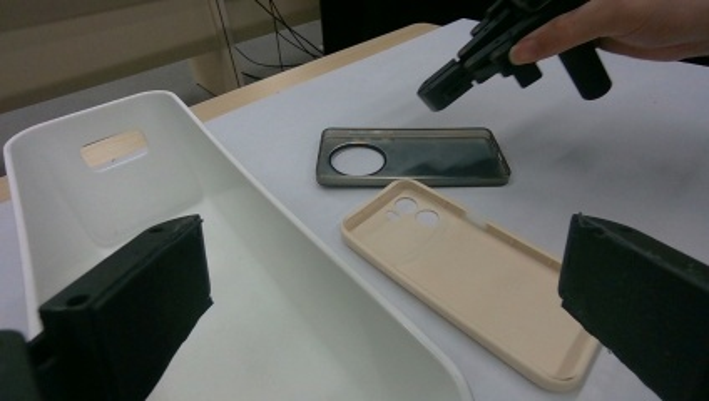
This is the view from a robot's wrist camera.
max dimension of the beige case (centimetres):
17
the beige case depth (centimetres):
24
